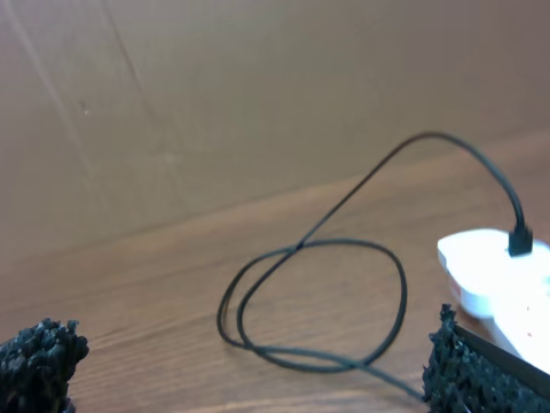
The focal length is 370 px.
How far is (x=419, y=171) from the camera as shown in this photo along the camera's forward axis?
55.5 cm

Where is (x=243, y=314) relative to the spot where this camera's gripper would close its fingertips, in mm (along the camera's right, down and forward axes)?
(-28, 78, 291)

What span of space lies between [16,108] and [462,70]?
68.1 cm

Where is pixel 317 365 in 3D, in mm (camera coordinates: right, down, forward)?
(35, 130, 307)

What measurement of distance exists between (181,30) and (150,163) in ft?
0.69

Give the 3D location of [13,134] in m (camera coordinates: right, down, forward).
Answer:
(-0.431, -0.118, 0.586)

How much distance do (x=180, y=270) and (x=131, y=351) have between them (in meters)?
0.14

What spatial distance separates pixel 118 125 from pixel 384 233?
432 mm

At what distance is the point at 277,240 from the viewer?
0.50 m

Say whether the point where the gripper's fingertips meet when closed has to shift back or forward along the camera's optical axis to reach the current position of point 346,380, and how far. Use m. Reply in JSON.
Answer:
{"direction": "forward", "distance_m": 0.193}

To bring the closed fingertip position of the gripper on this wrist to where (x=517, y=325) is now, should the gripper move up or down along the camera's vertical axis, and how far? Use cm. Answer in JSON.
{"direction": "down", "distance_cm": 4.8}

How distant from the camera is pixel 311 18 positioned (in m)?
0.51

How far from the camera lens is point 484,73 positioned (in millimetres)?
543

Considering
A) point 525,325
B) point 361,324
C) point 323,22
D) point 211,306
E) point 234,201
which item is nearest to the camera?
point 525,325

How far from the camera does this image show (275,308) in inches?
14.99

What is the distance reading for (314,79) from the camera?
0.55 m

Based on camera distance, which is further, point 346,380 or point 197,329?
point 197,329

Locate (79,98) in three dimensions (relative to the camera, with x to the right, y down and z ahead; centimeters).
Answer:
(-30.4, -16.9, 56.1)

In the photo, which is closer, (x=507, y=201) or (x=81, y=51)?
(x=507, y=201)

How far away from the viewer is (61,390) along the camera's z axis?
0.282 ft

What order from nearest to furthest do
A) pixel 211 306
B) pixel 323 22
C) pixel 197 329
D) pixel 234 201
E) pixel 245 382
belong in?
pixel 245 382 < pixel 197 329 < pixel 211 306 < pixel 323 22 < pixel 234 201

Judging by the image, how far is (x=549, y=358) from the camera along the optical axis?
0.24m

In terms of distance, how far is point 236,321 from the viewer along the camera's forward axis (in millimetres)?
380

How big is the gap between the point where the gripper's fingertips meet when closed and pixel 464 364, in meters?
0.05

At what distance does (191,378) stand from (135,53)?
449mm

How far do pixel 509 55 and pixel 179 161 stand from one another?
508mm

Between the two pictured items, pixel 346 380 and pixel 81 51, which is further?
pixel 81 51
